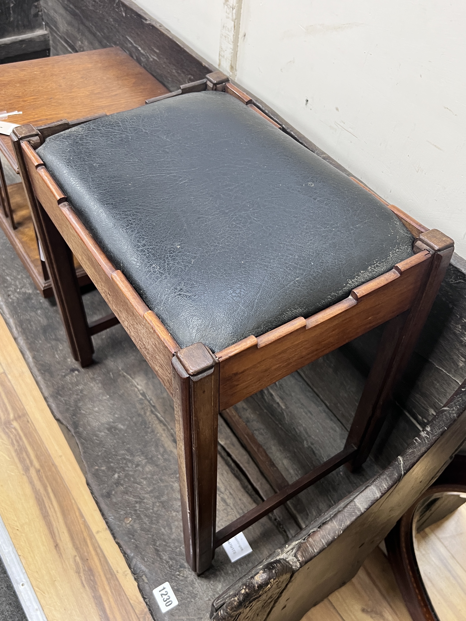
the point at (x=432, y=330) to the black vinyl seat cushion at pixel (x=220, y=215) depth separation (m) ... 0.17
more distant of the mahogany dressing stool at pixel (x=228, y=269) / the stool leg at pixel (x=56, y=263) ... stool leg
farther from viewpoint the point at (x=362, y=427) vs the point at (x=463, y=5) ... point at (x=362, y=427)
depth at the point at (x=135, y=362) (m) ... 1.69
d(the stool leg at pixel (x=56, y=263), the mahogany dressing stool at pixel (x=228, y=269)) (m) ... 0.51
